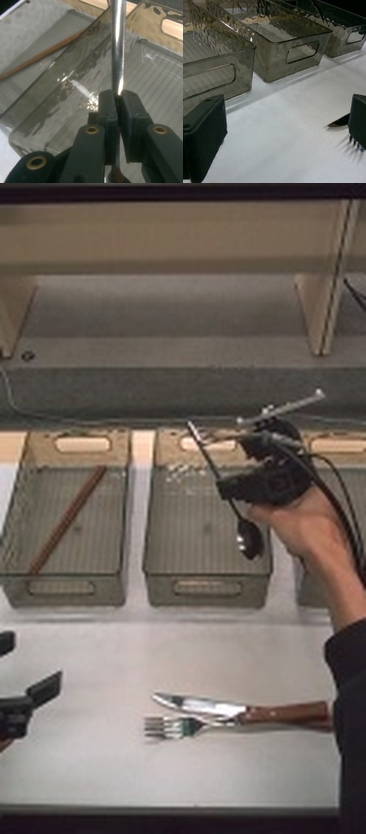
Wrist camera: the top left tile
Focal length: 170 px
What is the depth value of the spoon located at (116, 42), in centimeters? 8.5 cm.
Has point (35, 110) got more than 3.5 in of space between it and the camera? Yes
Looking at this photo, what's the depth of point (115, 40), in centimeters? 8.5 cm or so.
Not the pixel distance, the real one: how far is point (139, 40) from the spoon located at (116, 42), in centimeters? My estimate is 23.9 cm.
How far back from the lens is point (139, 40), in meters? It's 0.300 m away.
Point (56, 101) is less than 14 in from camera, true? Yes
